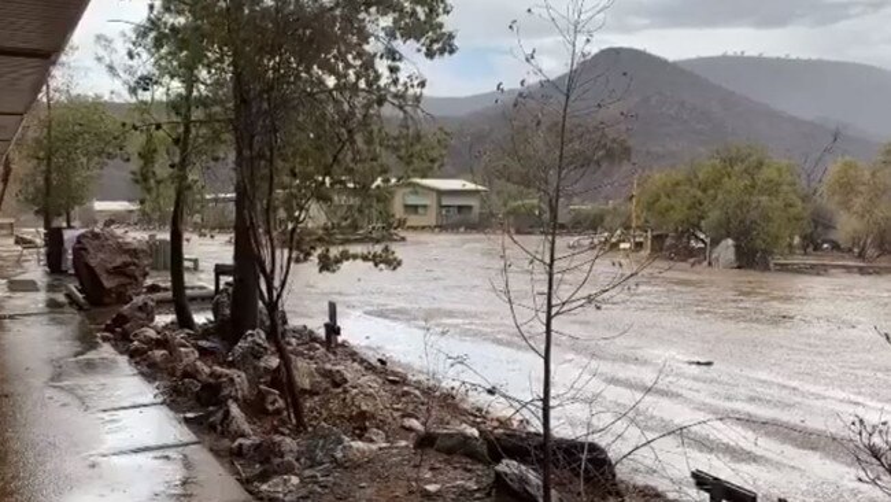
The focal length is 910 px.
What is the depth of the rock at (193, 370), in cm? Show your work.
Endpoints: (180, 371), (210, 371)
Actual size ≈ 22.5 cm
Size in pixels = 210 - 180 = 30 px
Depth = focal length × actual size / size in pixels = 910 × 22.5 / 30 = 682.5 cm
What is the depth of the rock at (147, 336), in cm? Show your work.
Endpoints: (132, 333), (160, 337)
Actual size ≈ 25.3 cm
Size in pixels = √((160 - 132)² + (337 - 333)²) = 28 px
Depth = focal length × actual size / size in pixels = 910 × 25.3 / 28 = 822.2 cm
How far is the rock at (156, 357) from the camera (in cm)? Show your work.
Endpoints: (143, 358), (170, 358)
Actual size ≈ 22.3 cm
Size in pixels = 170 - 143 = 27 px
Depth = focal length × actual size / size in pixels = 910 × 22.3 / 27 = 751.6 cm
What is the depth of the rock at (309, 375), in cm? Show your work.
Endpoints: (296, 357), (315, 393)
Actual size ≈ 33.1 cm
Size in pixels = √((315 - 296)² + (393 - 357)²) = 41 px
Depth = focal length × actual size / size in pixels = 910 × 33.1 / 41 = 734.7 cm
